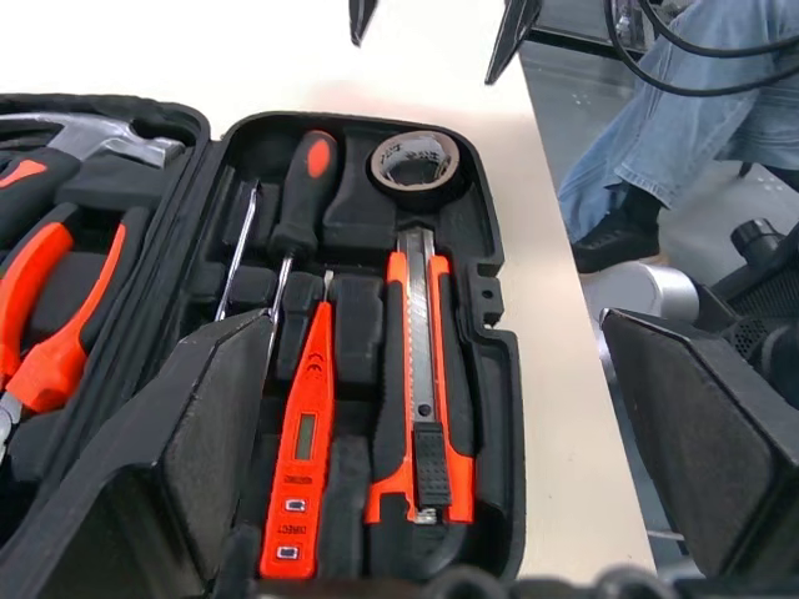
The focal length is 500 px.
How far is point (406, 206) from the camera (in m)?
0.259
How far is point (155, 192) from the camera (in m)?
0.239
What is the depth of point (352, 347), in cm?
19.9
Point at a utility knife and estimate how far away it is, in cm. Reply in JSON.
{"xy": [423, 387], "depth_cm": 19.2}
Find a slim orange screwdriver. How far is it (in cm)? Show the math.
Pixel: (300, 461)
Edge pixels: (281, 437), (330, 443)
Span in the image = sqrt((330 - 281)**2 + (443 - 437)**2) = 49 px
True span ~ 1.8 cm
Distance from the camera = focal length * true span / span in the image = 500 * 1.8 / 49 = 18.4 cm
